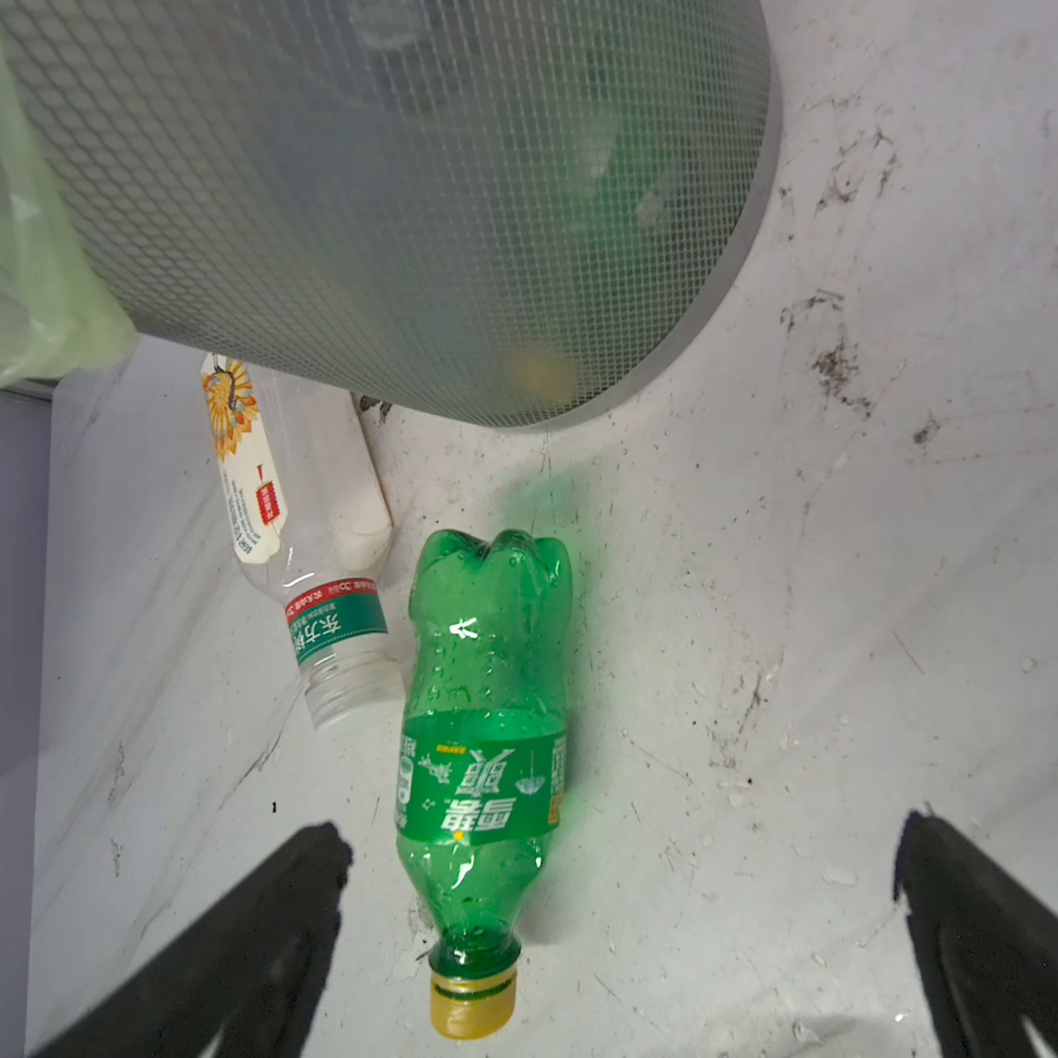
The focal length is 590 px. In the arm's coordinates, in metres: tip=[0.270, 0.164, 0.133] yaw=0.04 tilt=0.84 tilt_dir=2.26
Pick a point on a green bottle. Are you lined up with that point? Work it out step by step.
Green bottle: at (480, 777)
Going straight down, the gripper lands at: (825, 743)
Gap right in the image ≈ -0.097 m
Gap up in the image ≈ -0.012 m
Image right, in the arm's axes = (cos(yaw), sin(yaw)) = (cos(0.04), sin(0.04)) = (0.999, 0.040)
Image up, in the arm's axes = (-sin(yaw), cos(yaw)) = (-0.040, 0.999)
Move = gap right * image right + gap up * image up = -0.097 * (0.999, 0.040) + (-0.012) * (-0.040, 0.999) = (-0.096, -0.016) m
Goal = tip + move = (0.270, 0.164) + (-0.096, -0.016) = (0.174, 0.148) m
Distance to move = sqrt((-0.096)^2 + (-0.016)^2) = 0.097 m
Lined up (within 0.02 m)? 0.097 >= 0.02, so no
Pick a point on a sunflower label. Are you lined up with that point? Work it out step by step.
Sunflower label: at (251, 487)
Going straight down, the gripper lands at: (825, 743)
Gap right in the image ≈ -0.239 m
Gap up in the image ≈ 0.094 m
Image right, in the arm's axes = (cos(yaw), sin(yaw)) = (cos(0.04), sin(0.04)) = (0.999, 0.040)
Image up, in the arm's axes = (-sin(yaw), cos(yaw)) = (-0.040, 0.999)
Move = gap right * image right + gap up * image up = -0.239 * (0.999, 0.040) + 0.094 * (-0.040, 0.999) = (-0.243, 0.084) m
Goal = tip + move = (0.270, 0.164) + (-0.243, 0.084) = (0.027, 0.248) m
Distance to move = sqrt((-0.243)^2 + 0.084^2) = 0.257 m
Lined up (within 0.02 m)? 0.257 >= 0.02, so no
